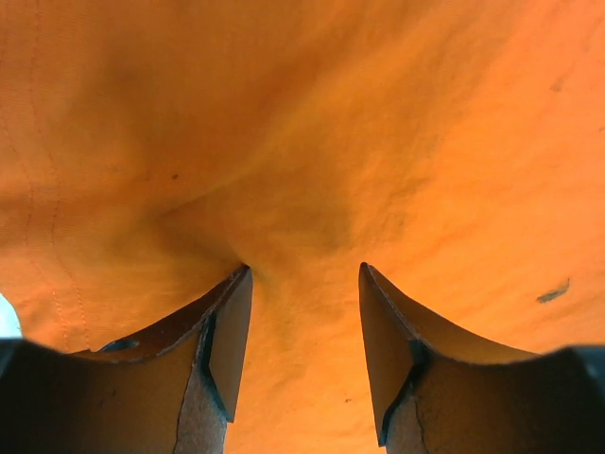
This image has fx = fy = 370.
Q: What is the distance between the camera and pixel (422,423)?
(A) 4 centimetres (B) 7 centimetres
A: B
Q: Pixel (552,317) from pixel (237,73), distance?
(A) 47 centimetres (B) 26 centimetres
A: B
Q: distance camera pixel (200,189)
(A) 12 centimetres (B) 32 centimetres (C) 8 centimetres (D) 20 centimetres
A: A
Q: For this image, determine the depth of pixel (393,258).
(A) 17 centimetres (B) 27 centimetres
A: A
